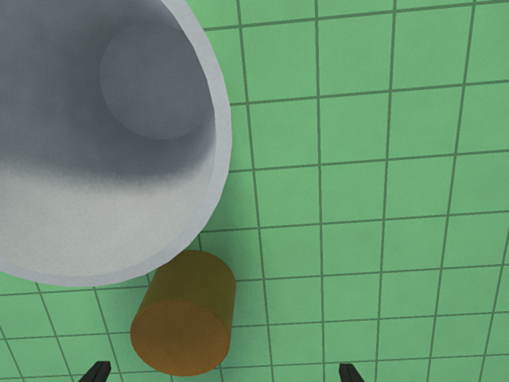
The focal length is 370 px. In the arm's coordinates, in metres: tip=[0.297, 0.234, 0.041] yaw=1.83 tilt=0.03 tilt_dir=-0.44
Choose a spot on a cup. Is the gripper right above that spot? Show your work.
Cup: at (106, 138)
Spot straight below the gripper: (228, 337)
Gap right in the picture ≈ -0.047 m
Gap up in the picture ≈ 0.078 m
Picture right, in the arm's axes = (cos(yaw), sin(yaw)) = (cos(1.83), sin(1.83)) = (-0.256, 0.967)
Picture up, in the arm's axes = (-sin(yaw), cos(yaw)) = (-0.967, -0.256)
Move = gap right * picture right + gap up * picture up = -0.047 * (-0.256, 0.967) + 0.078 * (-0.967, -0.256) = (-0.063, -0.065) m
Goal = tip + move = (0.297, 0.234) + (-0.063, -0.065) = (0.234, 0.169) m
Length of the move = sqrt((-0.063)^2 + (-0.065)^2) = 0.091 m
Lined up (within 0.02 m)? 0.091 >= 0.02, so no
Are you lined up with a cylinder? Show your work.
Cylinder: at (186, 315)
Spot straight below the gripper: (228, 337)
Gap right in the picture ≈ -0.017 m
Gap up in the picture ≈ 0.012 m
Picture right, in the arm's axes = (cos(yaw), sin(yaw)) = (cos(1.83), sin(1.83)) = (-0.256, 0.967)
Picture up, in the arm's axes = (-sin(yaw), cos(yaw)) = (-0.967, -0.256)
Move = gap right * picture right + gap up * picture up = -0.017 * (-0.256, 0.967) + 0.012 * (-0.967, -0.256) = (-0.007, -0.020) m
Goal = tip + move = (0.297, 0.234) + (-0.007, -0.020) = (0.290, 0.214) m
Length of the move = sqrt((-0.007)^2 + (-0.020)^2) = 0.021 m
Lined up (within 0.02 m)? 0.021 >= 0.02, so no
